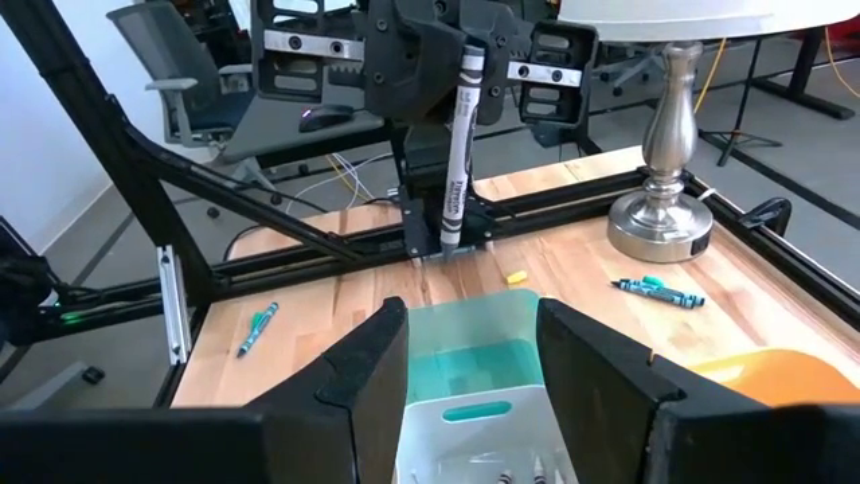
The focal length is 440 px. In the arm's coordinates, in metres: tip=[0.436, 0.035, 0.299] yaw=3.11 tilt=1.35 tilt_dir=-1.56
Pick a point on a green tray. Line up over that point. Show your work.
Green tray: at (473, 352)
Where the gripper would land: below the picture
Error right in the picture: about -0.023 m
Error up in the picture: about 0.258 m
Picture right, in the arm's axes = (cos(yaw), sin(yaw)) = (cos(3.11), sin(3.11)) = (-1.000, 0.032)
Picture up, in the arm's axes = (-sin(yaw), cos(yaw)) = (-0.032, -1.000)
Move = error right * picture right + error up * picture up = -0.023 * (-1.000, 0.032) + 0.258 * (-0.032, -1.000) = (0.015, -0.259) m
Target = tip + move = (0.436, 0.035) + (0.015, -0.259) = (0.451, -0.224) m
Length of the move = sqrt(0.015^2 + (-0.259)^2) = 0.259 m
Lined up before moving (within 0.02 m)? 0.259 >= 0.02, so no
